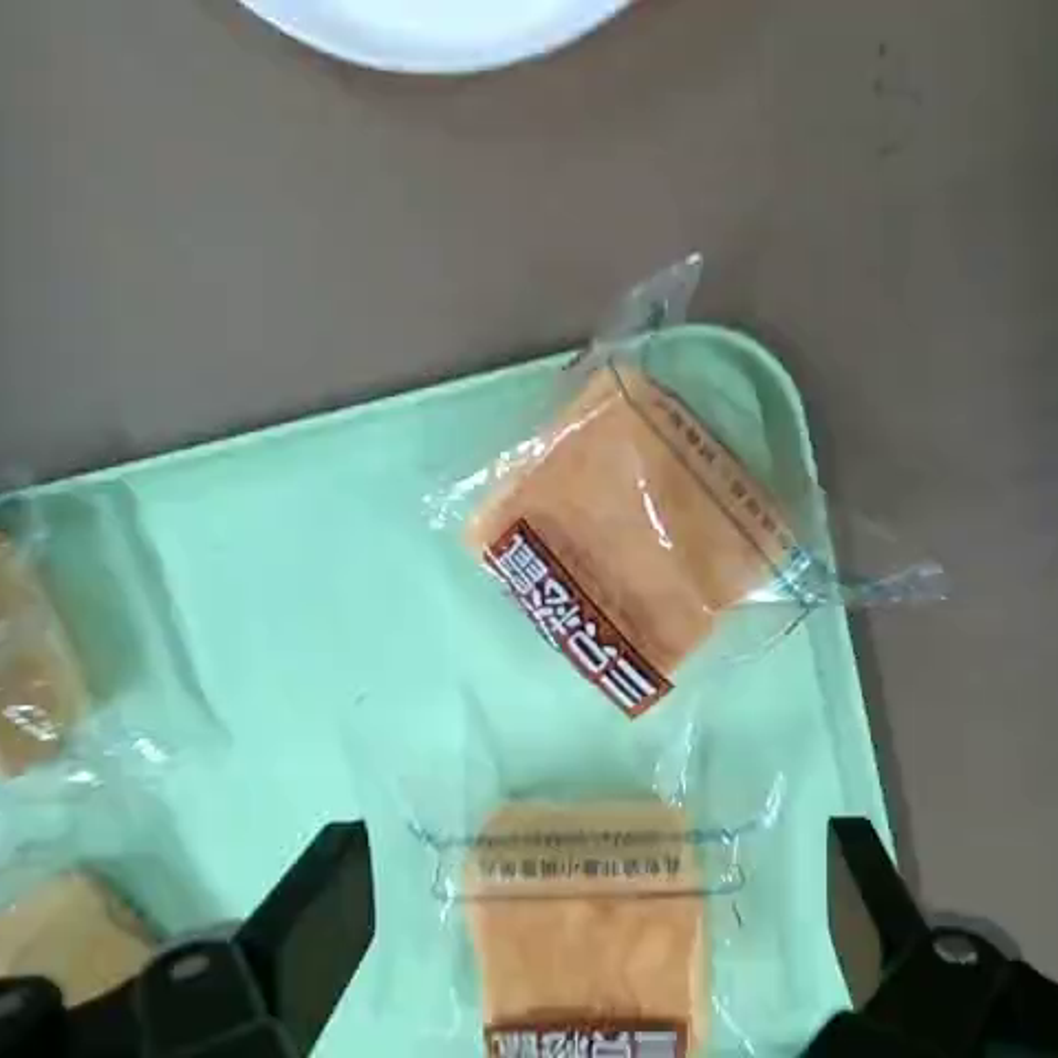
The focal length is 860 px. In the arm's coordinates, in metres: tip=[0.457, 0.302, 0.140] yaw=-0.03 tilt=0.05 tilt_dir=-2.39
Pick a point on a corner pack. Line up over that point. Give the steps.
Corner pack: pixel (631, 560)
Where the gripper would land: (634, 683)
Offset right in the image ≈ 0.000 m
Offset up in the image ≈ 0.035 m
Image right, in the arm's axes = (cos(yaw), sin(yaw)) = (cos(-0.03), sin(-0.03)) = (1.000, -0.030)
Image up, in the arm's axes = (-sin(yaw), cos(yaw)) = (0.030, 1.000)
Move = offset right × image right + offset up × image up = 0.000 × (1.000, -0.030) + 0.035 × (0.030, 1.000) = (0.001, 0.035) m
New position = tip + move = (0.457, 0.302) + (0.001, 0.035) = (0.458, 0.337) m
Length of the move = √(0.001² + 0.035²) = 0.035 m
Lined up already (within 0.02 m)? 0.035 ≥ 0.02, so no
